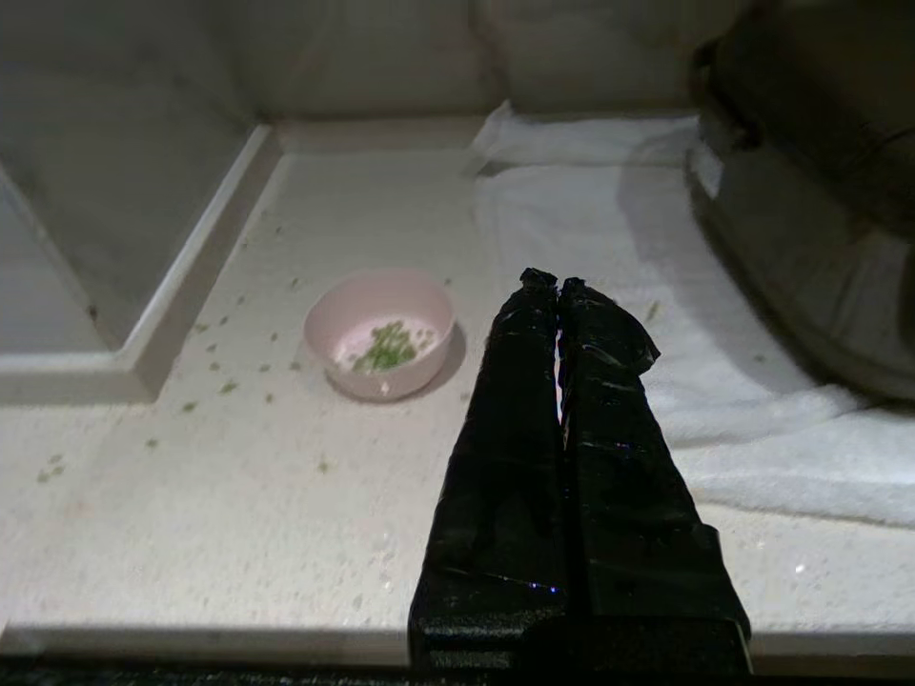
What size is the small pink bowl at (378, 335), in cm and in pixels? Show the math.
True size ~ 11.9 cm
Opposite edges: (327, 374), (443, 288)
Size in pixels = sqrt((443 - 327)**2 + (374 - 288)**2) = 144 px
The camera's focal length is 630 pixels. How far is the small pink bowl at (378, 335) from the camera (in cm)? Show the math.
Distance from the camera = focal length * true size / size in pixels = 630 * 11.9 / 144 = 52.1 cm
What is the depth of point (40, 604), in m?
0.384
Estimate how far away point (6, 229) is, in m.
0.400
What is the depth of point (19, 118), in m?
0.391
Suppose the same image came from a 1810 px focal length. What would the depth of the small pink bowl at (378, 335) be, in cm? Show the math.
Distance from the camera = focal length * true size / size in pixels = 1810 * 11.9 / 144 = 149.6 cm
